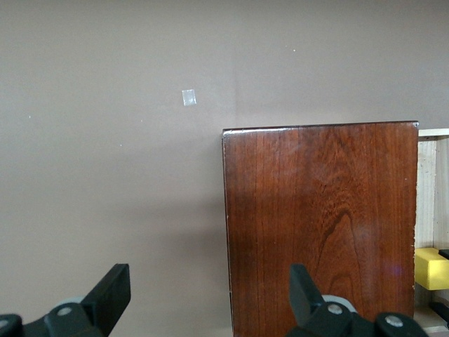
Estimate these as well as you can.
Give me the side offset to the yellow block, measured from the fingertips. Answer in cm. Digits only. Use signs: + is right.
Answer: +32.3
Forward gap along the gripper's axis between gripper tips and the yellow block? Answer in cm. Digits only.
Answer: 24.1
